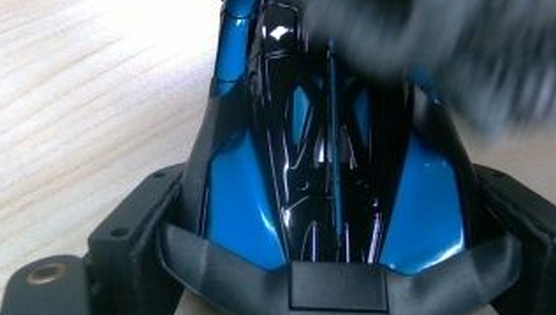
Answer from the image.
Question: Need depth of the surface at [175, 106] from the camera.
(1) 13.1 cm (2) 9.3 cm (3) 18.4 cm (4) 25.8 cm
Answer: 1

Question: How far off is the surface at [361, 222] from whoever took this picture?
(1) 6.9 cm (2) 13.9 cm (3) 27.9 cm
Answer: 1

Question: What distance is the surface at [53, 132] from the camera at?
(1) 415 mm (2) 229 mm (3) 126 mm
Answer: 3

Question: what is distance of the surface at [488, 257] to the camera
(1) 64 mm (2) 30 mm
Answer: 1

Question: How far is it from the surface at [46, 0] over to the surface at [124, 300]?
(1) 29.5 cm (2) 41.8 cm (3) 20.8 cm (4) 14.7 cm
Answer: 4

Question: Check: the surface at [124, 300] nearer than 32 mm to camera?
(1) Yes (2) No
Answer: 2

